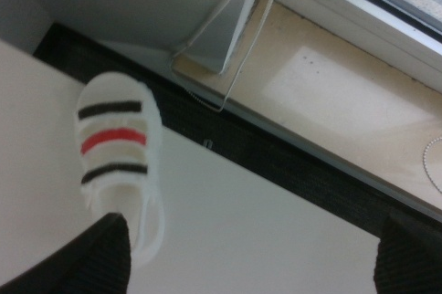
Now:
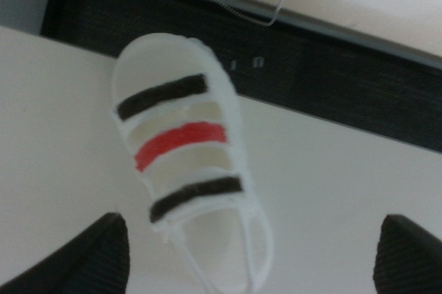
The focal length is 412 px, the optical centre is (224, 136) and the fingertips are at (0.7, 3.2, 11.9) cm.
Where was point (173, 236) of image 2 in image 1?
[94, 199]
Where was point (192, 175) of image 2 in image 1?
[116, 158]
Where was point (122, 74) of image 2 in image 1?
[88, 91]
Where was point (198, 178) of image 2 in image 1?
[120, 160]
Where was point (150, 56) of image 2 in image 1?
[109, 84]
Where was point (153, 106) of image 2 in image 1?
[103, 113]
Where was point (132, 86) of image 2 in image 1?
[92, 99]
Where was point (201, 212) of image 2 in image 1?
[116, 182]
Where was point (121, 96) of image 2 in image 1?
[83, 104]
